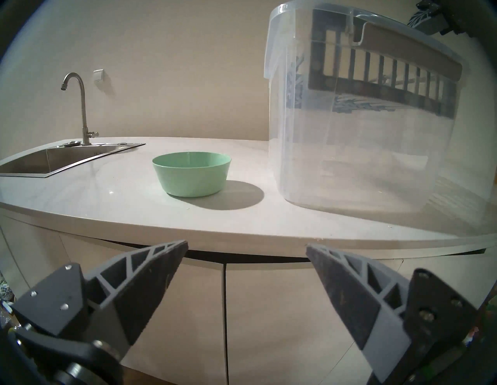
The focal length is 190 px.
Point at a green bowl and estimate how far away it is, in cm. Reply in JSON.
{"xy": [185, 174], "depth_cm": 23.7}
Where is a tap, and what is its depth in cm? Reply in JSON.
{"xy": [87, 135], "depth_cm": 68.8}
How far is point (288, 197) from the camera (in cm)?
26.2
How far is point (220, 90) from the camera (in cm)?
106.3
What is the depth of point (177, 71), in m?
1.024
